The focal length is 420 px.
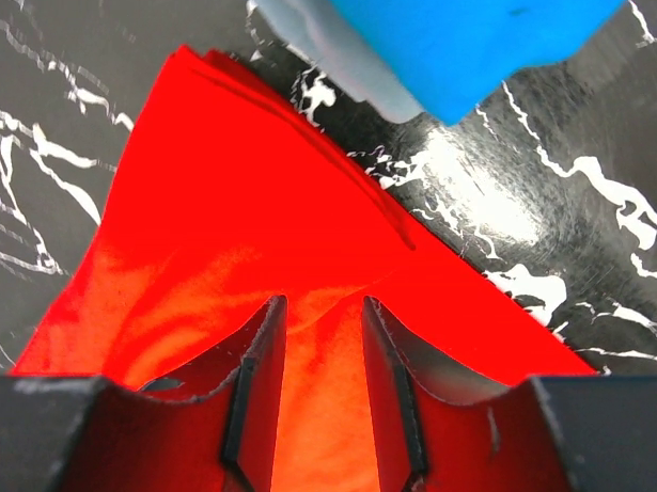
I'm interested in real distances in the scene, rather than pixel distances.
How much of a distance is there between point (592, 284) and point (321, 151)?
136 mm

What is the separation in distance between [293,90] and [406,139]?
0.168 ft

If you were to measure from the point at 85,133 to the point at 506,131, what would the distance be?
0.185 metres

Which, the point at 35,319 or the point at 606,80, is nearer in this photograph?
the point at 606,80

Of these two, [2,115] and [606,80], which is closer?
[606,80]

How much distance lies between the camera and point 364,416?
8.99 inches

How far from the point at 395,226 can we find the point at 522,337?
0.281 ft

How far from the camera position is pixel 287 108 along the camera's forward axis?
0.567 ft

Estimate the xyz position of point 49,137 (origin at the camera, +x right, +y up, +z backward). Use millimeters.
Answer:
(-131, 51, -195)

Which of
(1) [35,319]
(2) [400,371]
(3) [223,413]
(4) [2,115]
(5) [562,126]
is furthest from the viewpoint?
(1) [35,319]

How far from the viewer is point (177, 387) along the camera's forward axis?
0.234 feet

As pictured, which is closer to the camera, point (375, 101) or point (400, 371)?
point (400, 371)

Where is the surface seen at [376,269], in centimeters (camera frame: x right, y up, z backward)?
(2.1, -1.1, -18.7)

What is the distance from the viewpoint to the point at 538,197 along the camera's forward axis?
17.7cm

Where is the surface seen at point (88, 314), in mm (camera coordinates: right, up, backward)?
(-120, -34, -207)

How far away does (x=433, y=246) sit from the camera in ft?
0.619

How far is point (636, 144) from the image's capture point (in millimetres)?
165

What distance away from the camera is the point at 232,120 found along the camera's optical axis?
0.170 metres

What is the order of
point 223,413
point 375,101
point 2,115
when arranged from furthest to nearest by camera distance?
1. point 2,115
2. point 375,101
3. point 223,413

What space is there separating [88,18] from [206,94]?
62 millimetres

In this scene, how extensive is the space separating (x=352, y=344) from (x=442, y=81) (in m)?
0.142

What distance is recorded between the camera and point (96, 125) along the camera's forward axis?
0.622 feet

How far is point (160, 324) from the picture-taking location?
0.213m
